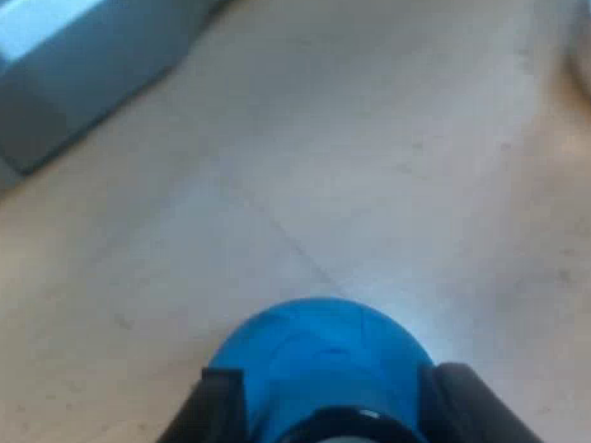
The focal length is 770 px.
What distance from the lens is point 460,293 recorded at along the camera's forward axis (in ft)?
0.759

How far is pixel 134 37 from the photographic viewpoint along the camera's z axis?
0.199 m

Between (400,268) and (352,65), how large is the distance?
0.216 feet

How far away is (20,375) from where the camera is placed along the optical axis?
0.703 feet

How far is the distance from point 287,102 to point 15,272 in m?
0.095

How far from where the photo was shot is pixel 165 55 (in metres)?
0.216

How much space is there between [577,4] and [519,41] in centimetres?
2.4

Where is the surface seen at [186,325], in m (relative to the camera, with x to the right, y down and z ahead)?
(-0.032, 0.030, 0.222)

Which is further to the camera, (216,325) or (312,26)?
(312,26)

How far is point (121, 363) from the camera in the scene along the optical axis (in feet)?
0.713

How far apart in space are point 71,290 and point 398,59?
12.2 centimetres

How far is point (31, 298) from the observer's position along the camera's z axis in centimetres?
21.9

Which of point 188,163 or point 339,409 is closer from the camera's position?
point 339,409

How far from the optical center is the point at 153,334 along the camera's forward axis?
220 millimetres

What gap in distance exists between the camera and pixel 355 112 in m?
0.241

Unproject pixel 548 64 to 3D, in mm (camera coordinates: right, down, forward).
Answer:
(81, -50, 251)

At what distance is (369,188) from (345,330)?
0.330ft

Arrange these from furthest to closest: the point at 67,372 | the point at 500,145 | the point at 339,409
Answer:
the point at 500,145 → the point at 67,372 → the point at 339,409

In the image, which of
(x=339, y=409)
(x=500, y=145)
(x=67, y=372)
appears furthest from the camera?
(x=500, y=145)

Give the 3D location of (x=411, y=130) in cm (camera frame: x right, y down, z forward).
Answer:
(3.6, -2.8, 24.1)

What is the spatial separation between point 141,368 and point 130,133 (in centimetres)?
7.0

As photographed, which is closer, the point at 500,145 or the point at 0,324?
the point at 0,324

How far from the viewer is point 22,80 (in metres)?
0.182
